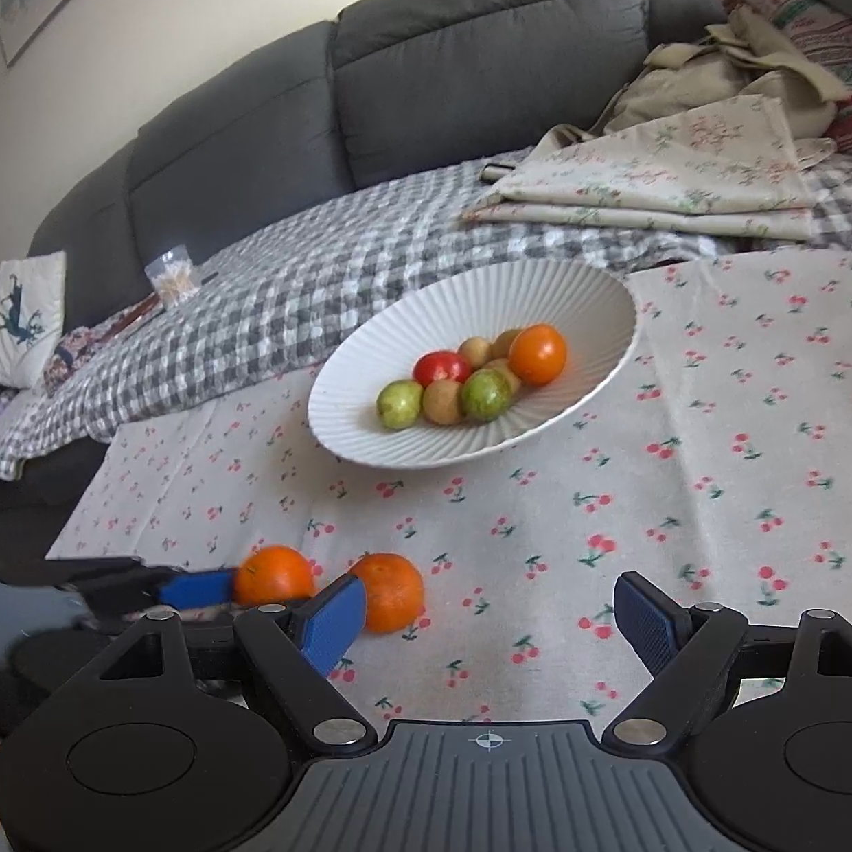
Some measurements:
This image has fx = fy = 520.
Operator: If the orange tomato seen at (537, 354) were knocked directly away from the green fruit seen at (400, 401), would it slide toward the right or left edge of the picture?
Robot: right
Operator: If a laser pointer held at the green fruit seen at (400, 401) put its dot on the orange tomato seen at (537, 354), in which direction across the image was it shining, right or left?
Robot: right
